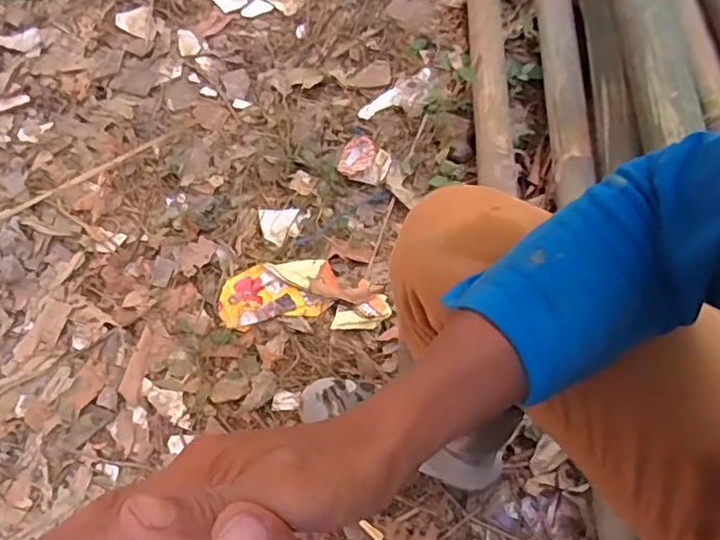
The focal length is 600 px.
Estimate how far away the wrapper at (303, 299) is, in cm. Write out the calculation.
Opposite edges: (218, 298), (386, 297)
Actual size ≈ 25.5 cm
Size in pixels = √((386 − 218)² + (298 − 297)²) = 168 px
Depth = focal length × actual size / size in pixels = 600 × 25.5 / 168 = 91.1 cm
